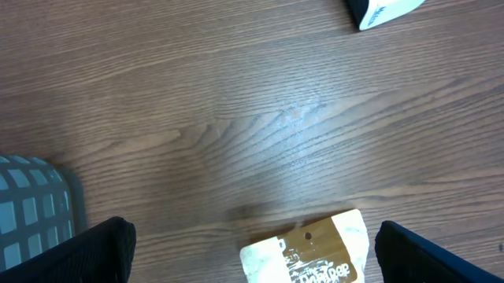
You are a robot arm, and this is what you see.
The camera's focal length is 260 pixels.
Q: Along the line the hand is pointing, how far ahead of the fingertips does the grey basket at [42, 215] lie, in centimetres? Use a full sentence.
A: The fingertips would draw level with the grey basket at [42, 215] after a forward move of 10.7 centimetres.
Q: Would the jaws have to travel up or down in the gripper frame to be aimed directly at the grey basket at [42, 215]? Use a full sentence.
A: In the tool frame, the vertical direction toward the grey basket at [42, 215] is down.
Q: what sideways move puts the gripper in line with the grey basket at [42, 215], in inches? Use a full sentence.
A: Measured sideways from the fingers, the position of the grey basket at [42, 215] is 7.6 inches left.
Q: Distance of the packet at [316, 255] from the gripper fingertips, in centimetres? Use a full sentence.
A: The packet at [316, 255] sits 20.7 centimetres from the gripper's fingertips.
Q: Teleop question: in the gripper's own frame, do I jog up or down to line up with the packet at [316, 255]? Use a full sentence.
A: For pointing at the packet at [316, 255], the required vertical shift in the gripper's frame is down.
